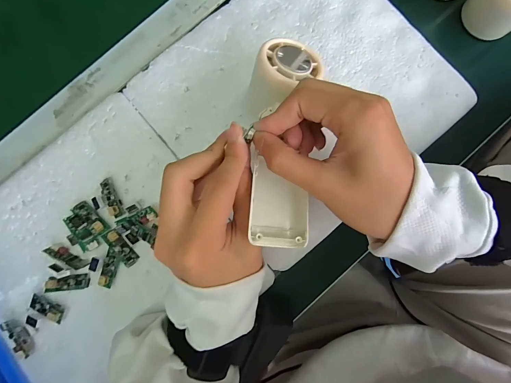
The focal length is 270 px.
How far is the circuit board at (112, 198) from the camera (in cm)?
26.6
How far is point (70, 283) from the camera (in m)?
0.256
